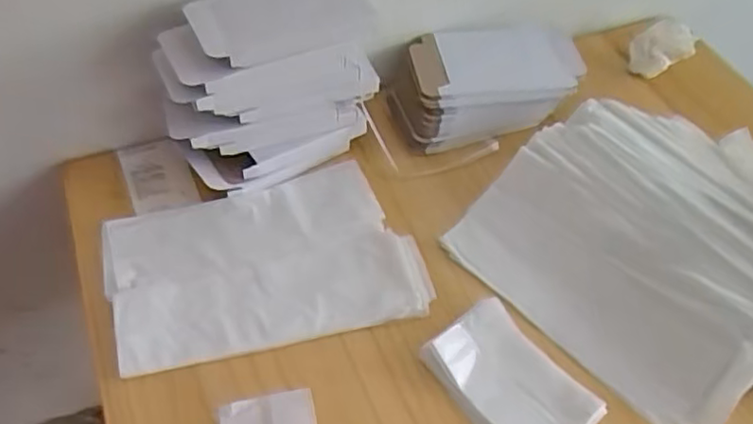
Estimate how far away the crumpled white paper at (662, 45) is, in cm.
78.3
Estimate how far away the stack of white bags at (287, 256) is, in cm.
58.9
